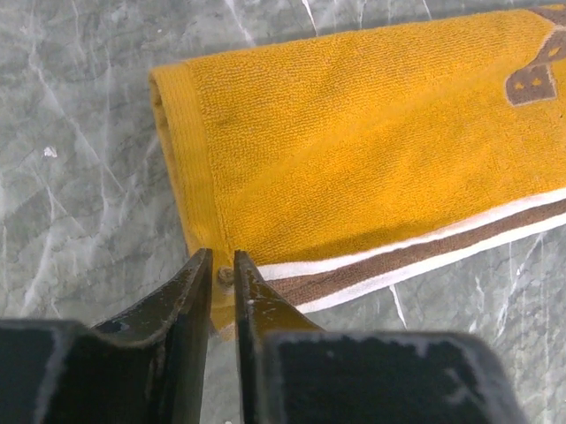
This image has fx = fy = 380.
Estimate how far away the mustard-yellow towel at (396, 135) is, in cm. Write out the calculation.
Physical size ≈ 12.2 cm
Opposite edges: (379, 29), (419, 272)
Size in pixels = √((419 - 379)² + (272 - 29)²) = 246 px
Distance = focal length × physical size / size in pixels = 380 × 12.2 / 246 = 18.8 cm
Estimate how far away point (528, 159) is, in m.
0.214
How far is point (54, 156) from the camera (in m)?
0.153
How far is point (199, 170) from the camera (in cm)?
15.9
